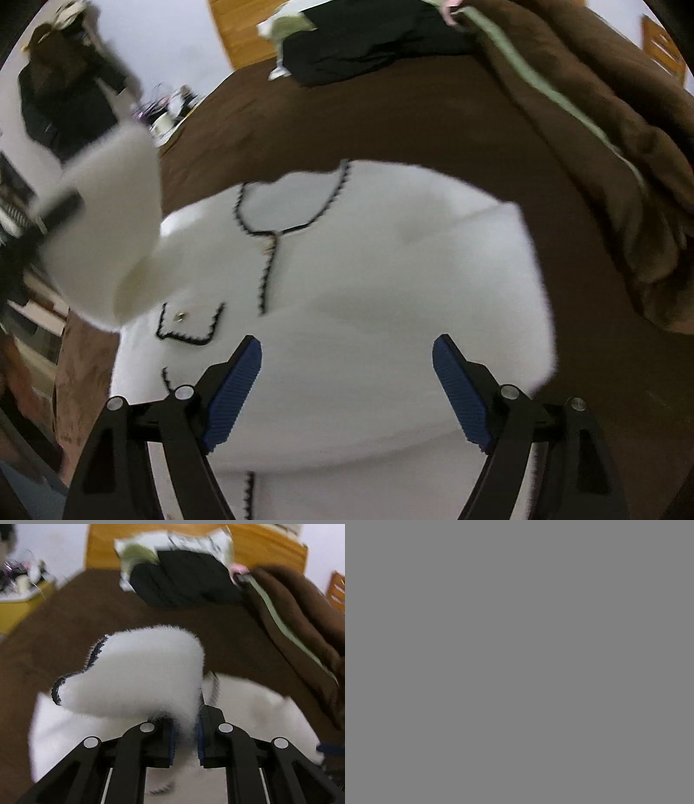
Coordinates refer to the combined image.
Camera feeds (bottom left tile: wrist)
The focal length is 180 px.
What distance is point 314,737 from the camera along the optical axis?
305 mm

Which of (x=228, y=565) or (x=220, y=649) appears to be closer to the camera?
(x=220, y=649)

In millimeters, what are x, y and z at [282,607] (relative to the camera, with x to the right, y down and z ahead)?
(434, -216, 596)

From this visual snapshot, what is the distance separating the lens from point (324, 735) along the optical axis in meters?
0.324

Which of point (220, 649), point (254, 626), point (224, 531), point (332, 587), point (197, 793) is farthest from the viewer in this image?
point (332, 587)

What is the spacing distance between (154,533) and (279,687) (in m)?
0.989

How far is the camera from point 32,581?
85.6cm

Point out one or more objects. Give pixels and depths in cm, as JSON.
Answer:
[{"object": "black garment", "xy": [182, 579], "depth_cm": 72.5}, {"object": "folded brown blanket", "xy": [314, 636], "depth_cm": 46.5}, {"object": "white cardigan", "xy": [256, 710], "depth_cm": 36.3}, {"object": "brown bed cover", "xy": [63, 630], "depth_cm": 47.1}]

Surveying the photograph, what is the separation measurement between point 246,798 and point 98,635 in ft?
1.686

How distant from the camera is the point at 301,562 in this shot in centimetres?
94.2

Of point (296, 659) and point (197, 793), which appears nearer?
point (197, 793)

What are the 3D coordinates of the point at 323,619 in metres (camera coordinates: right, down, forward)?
(0.520, -0.140, 0.454)

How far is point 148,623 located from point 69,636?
259mm

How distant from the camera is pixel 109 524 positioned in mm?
789

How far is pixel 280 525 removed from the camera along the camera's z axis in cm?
79.0

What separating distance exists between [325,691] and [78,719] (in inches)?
23.90

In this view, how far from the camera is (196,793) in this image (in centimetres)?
22.7

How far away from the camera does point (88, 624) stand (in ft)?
1.699
